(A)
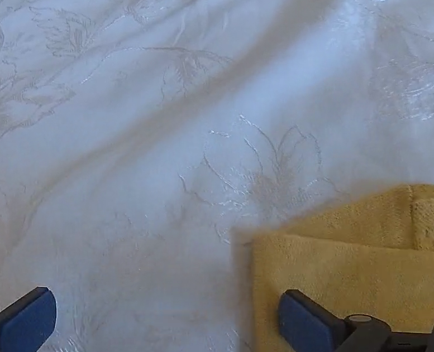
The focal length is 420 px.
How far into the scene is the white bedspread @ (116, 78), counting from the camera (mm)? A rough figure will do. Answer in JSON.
{"answer_mm": 224}
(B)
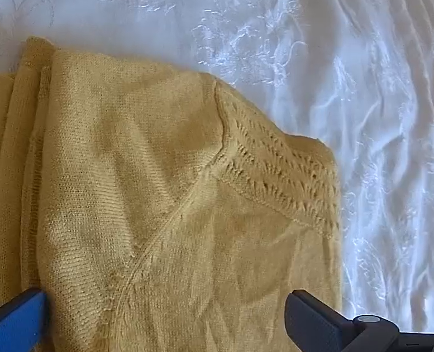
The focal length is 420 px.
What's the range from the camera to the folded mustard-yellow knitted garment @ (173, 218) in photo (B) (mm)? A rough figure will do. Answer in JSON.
{"answer_mm": 189}
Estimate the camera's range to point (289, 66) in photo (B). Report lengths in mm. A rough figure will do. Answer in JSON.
{"answer_mm": 314}
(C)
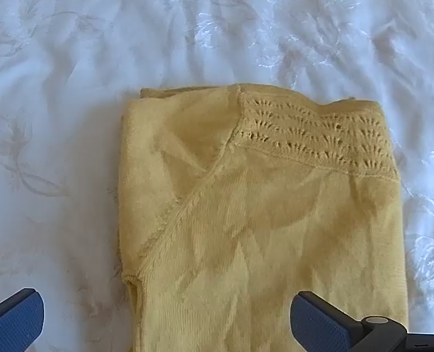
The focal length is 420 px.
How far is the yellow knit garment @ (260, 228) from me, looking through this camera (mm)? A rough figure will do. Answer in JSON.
{"answer_mm": 297}
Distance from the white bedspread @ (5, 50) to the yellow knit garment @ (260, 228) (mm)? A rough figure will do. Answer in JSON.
{"answer_mm": 299}
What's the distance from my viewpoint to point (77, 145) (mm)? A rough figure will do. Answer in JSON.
{"answer_mm": 320}
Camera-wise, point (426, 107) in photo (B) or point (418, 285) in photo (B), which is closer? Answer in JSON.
{"answer": "point (418, 285) in photo (B)"}
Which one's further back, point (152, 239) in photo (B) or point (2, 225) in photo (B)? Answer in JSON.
{"answer": "point (152, 239) in photo (B)"}
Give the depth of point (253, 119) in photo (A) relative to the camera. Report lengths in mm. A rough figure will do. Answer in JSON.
{"answer_mm": 198}
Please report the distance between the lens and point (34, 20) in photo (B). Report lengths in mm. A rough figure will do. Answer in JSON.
{"answer_mm": 189}
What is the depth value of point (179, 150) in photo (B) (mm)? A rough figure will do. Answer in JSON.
{"answer_mm": 203}
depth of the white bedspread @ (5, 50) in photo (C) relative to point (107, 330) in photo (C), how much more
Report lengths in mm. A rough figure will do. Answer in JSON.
{"answer_mm": 109}
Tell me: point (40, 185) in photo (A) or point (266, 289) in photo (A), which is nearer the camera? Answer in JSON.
{"answer": "point (266, 289) in photo (A)"}
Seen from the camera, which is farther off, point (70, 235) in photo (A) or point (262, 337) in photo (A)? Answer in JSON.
{"answer": "point (70, 235) in photo (A)"}
